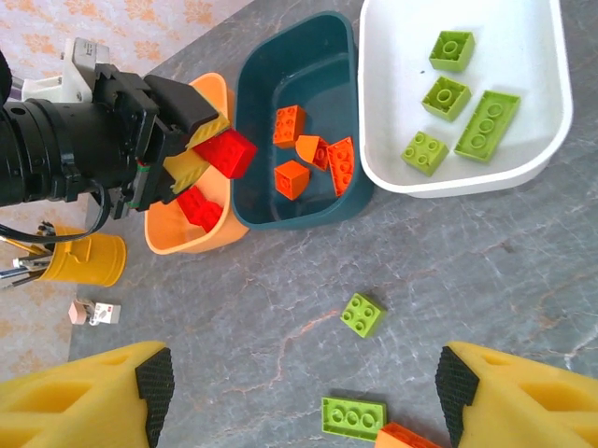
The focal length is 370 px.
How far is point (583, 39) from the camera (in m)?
0.317
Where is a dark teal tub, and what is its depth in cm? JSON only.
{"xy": [304, 65], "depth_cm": 48.1}
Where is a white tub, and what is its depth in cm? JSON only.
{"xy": [519, 53], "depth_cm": 33.8}
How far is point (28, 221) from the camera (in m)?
0.716
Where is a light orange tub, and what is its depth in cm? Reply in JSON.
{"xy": [169, 232], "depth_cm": 52.5}
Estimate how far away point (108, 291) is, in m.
0.642
